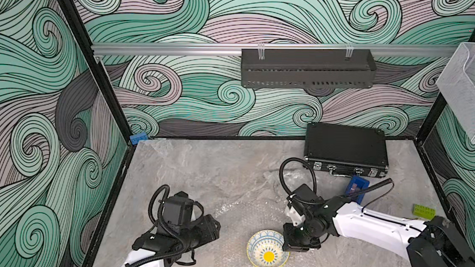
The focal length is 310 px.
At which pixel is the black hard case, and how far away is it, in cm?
(342, 147), 115.8 cm
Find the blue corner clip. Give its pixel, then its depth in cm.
(135, 139), 124.4 cm
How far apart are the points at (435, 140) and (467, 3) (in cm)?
48.7
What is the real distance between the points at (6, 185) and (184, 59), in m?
0.611
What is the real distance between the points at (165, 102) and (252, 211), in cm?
53.0
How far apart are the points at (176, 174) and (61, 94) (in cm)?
43.3
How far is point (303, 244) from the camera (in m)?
0.792
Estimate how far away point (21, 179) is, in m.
0.724
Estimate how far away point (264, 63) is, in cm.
95.7
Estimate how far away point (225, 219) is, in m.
0.999
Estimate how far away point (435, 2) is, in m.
0.879
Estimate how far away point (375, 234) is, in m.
0.564
